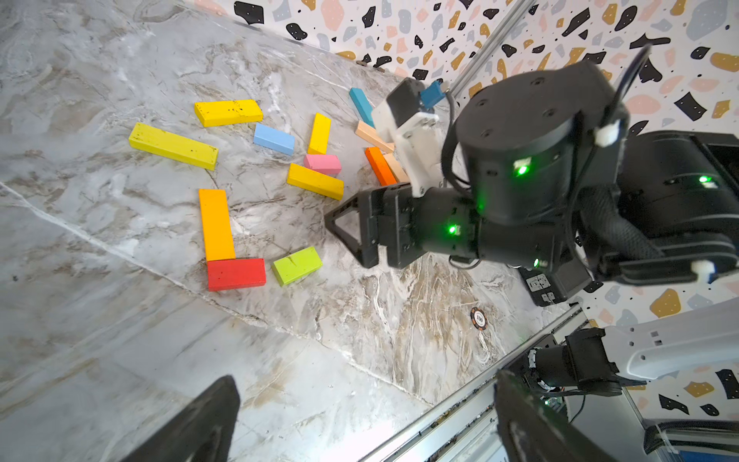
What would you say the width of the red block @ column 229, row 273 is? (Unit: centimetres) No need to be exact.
roughly 3 cm

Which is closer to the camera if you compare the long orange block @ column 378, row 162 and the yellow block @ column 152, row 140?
The yellow block is closest.

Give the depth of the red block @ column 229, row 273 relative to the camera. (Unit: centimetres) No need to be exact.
29 cm or so.

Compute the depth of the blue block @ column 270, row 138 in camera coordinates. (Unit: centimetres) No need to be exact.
Somewhere near 40 cm.

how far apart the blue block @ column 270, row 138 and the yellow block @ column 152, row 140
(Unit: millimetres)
Roughly 145 mm in a straight line.

